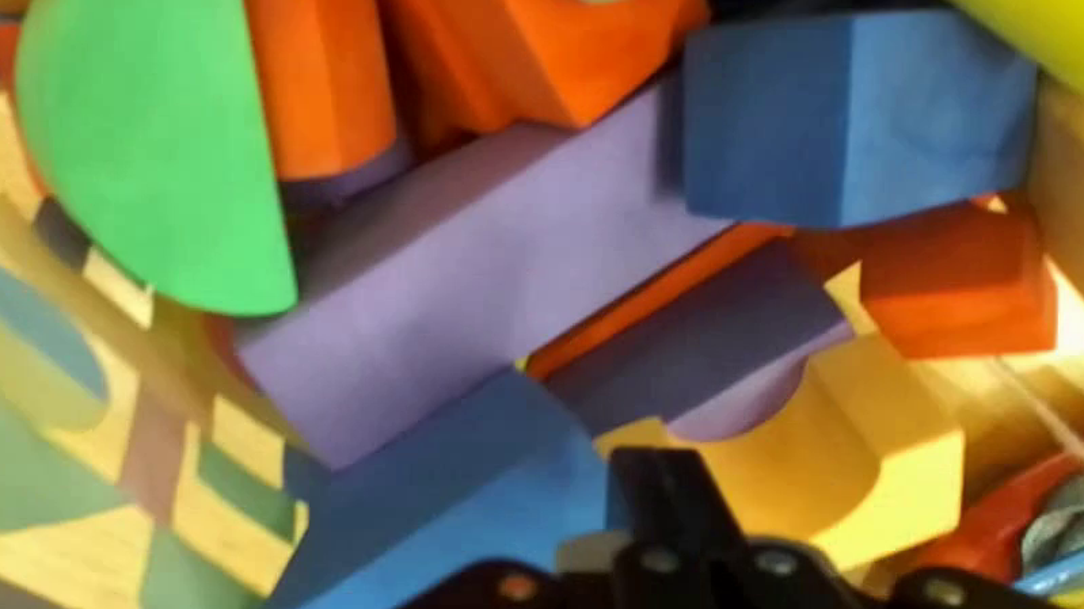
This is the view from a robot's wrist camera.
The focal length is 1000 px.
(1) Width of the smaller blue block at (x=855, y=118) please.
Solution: 3.9 cm
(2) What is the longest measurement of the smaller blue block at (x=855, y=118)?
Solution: 7.4 cm
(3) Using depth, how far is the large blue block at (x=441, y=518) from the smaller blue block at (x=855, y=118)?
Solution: 10.8 cm
